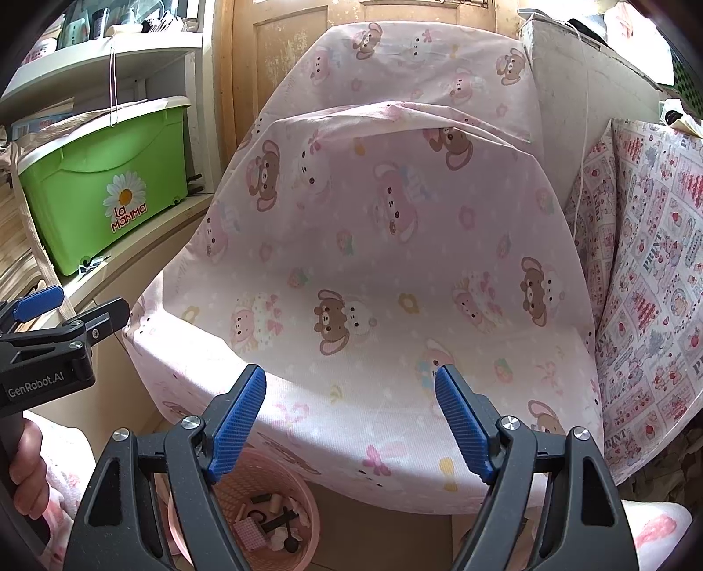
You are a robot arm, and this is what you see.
**Question:** Along the viewing direction, how far away is the spot at (x=295, y=310)?
**Answer:** The distance between the lens and the spot at (x=295, y=310) is 0.306 m.

**Question:** Q: distance between the spot at (x=552, y=391) and the spot at (x=289, y=504)?
**Answer:** Measured in 3D, the distance from the spot at (x=552, y=391) to the spot at (x=289, y=504) is 0.543 m.

**Question:** the spot at (x=552, y=391) vs the spot at (x=289, y=504), which is further away
**Answer:** Between the spot at (x=552, y=391) and the spot at (x=289, y=504), the object deeper in the scene is the spot at (x=289, y=504).

**Question:** What is the Euclidean distance between the spot at (x=166, y=224) and the spot at (x=295, y=310)?
**Answer:** Straight-line distance, the spot at (x=166, y=224) to the spot at (x=295, y=310): 0.428 m.

**Question:** From where this photo was taken, how far away is the spot at (x=560, y=284)?
**Answer:** From the viewpoint of this photo, the spot at (x=560, y=284) is 0.280 m away.

